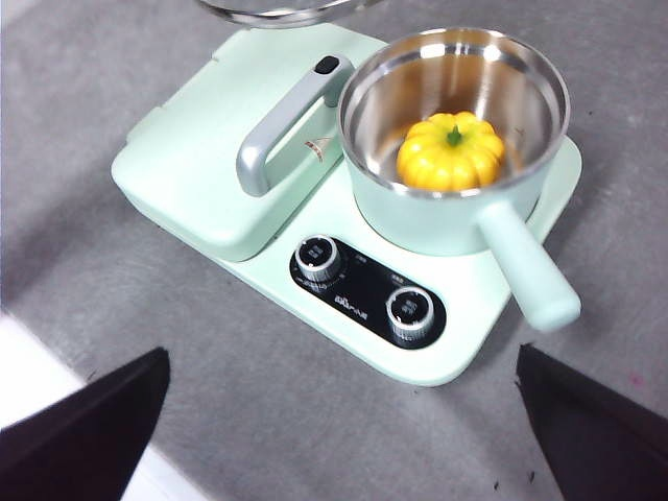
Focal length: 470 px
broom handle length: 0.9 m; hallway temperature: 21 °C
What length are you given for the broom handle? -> The broom handle is 0.9 m long.
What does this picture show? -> It shows a mint-green countertop cooking appliance on a grey surface, with a metal-lined pot on it holding a small yellow pumpkin.
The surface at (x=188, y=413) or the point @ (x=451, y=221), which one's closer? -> the point @ (x=451, y=221)
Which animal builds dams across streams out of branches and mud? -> Beavers build dams out of branches and mud.
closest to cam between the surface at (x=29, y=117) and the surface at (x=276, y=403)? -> the surface at (x=276, y=403)
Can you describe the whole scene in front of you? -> A mint-green appliance with two control knobs sits at an angle on a grey surface. On its right is an open pot with a pale green handle and a yellow toy-like pumpkin inside, and on its left is a closed section with a silver-grey handle. Dark gripper fingers show at the lower left and right, and part of a round, shiny-rimmed object is visible at the top.
